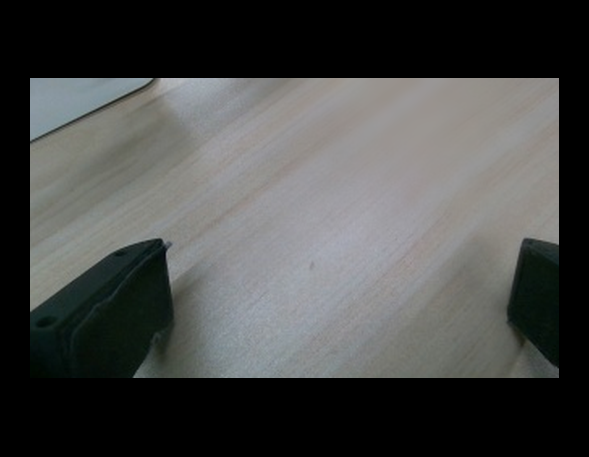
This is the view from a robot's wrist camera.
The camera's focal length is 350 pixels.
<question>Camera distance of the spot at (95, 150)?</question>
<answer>12.7 cm</answer>
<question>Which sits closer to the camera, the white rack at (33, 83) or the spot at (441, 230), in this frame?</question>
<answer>the spot at (441, 230)</answer>
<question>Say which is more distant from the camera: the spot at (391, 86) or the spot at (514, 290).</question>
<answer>the spot at (391, 86)</answer>
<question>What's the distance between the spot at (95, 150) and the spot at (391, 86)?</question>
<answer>11.4 cm</answer>
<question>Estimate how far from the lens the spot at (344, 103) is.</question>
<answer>13.5 cm</answer>
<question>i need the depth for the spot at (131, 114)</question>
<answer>13.4 cm</answer>
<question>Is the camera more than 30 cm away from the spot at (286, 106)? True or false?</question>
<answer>false</answer>
